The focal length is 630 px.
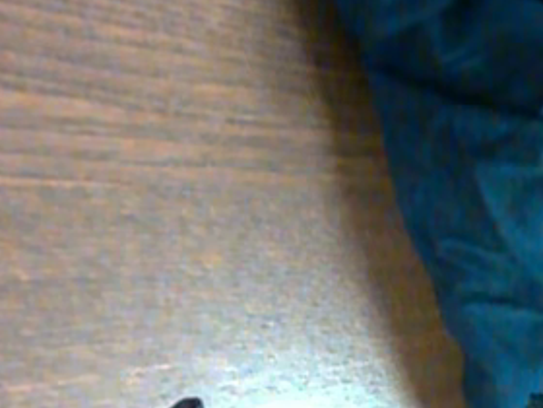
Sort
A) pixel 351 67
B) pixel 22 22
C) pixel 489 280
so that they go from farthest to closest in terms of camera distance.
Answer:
pixel 351 67 > pixel 489 280 > pixel 22 22

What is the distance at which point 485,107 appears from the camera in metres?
0.178

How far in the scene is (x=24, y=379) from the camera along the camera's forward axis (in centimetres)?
17.7

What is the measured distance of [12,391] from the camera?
176 mm

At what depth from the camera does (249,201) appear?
0.204 metres

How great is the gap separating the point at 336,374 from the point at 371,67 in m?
0.106

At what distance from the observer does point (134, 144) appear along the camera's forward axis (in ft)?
0.615

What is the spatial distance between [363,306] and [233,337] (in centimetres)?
5.0

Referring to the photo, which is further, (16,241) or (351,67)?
(351,67)

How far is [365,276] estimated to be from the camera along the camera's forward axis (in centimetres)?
22.6

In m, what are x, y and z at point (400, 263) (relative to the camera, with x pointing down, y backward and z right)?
(0.022, -0.233, 0.049)

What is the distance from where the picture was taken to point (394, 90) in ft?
0.634

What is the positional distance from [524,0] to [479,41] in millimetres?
18

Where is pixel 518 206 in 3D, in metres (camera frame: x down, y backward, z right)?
(0.001, -0.181, 0.075)

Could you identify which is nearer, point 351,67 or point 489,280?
point 489,280

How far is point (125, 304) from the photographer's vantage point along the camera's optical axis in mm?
188

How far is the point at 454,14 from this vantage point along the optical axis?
0.178 metres

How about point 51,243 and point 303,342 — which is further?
point 303,342

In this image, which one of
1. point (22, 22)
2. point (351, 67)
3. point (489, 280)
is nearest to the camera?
point (22, 22)

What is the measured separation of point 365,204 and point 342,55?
0.053 metres

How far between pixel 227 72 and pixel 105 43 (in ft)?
0.119

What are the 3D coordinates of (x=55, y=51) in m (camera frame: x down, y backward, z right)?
(-0.040, -0.177, -0.056)

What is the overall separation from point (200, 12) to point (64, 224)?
0.073 meters
